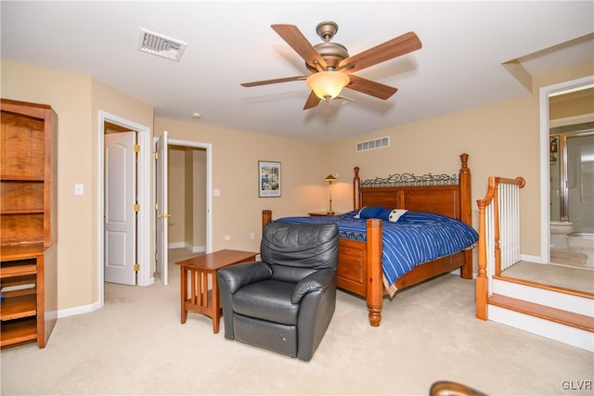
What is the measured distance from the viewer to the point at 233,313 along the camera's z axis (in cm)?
222

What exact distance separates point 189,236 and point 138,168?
10.3 ft

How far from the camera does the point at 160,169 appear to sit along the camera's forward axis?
3779mm

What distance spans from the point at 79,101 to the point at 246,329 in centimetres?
286

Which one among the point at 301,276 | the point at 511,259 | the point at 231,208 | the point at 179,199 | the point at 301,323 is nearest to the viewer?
the point at 301,323

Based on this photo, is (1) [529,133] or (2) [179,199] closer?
(1) [529,133]

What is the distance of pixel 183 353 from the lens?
2.09 metres

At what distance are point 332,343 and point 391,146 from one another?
3862 millimetres

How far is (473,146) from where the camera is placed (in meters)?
4.03

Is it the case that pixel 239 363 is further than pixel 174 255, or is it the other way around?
pixel 174 255

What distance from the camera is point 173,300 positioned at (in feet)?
10.3

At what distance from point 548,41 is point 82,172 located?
453cm

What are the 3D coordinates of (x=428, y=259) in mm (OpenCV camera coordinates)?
(1441, 672, 2967)

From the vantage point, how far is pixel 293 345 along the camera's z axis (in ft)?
6.49

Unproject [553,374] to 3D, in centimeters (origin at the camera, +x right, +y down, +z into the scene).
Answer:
(174, 119, 183)

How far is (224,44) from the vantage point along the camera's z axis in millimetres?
2275

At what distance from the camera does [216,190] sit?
5012 millimetres

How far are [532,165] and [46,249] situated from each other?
534 centimetres

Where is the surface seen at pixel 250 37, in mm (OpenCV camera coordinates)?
(-377, -1290, 2172)

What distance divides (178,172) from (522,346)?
272 inches

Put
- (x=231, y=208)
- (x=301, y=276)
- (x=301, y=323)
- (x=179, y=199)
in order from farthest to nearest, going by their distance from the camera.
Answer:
(x=179, y=199) > (x=231, y=208) > (x=301, y=276) > (x=301, y=323)

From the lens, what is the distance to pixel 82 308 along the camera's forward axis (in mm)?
2824
